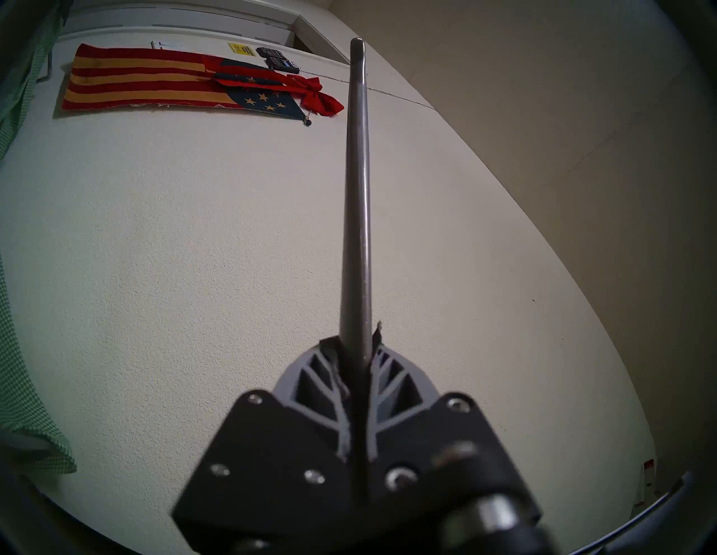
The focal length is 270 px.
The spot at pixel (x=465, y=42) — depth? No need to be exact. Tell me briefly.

161 cm from the camera.

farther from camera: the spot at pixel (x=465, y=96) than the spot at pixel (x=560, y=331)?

yes

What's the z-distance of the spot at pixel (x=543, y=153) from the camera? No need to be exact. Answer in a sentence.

It's roughly 151 cm from the lens.

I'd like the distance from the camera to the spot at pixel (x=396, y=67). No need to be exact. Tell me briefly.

Estimated at 205 cm.

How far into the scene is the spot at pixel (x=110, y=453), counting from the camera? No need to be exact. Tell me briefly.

27 cm, roughly.

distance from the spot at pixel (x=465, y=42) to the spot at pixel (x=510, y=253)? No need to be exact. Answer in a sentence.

That's roughly 154 cm.

